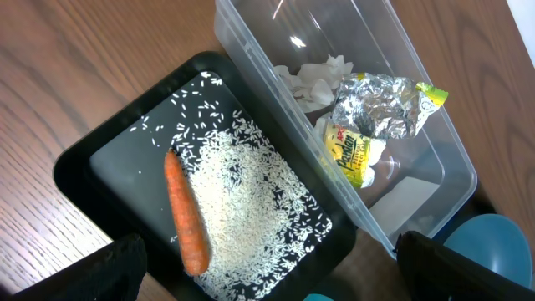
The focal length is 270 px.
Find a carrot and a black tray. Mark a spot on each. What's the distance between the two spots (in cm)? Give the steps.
Carrot: at (185, 212), depth ≈ 27.2 cm
Black tray: at (109, 159), depth ≈ 26.9 cm
Offset across the image ≈ 9.3 cm
Depth offset = 27.2 - 26.9 = 0.3 cm
Straight-line distance = √(offset across the image² + depth offset²) = √(9.3² + 0.3²) = 9.3 cm
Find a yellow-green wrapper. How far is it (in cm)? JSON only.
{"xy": [351, 150], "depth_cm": 31.0}
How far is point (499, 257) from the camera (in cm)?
41.8
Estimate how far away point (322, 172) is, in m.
0.290
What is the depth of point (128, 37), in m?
0.270
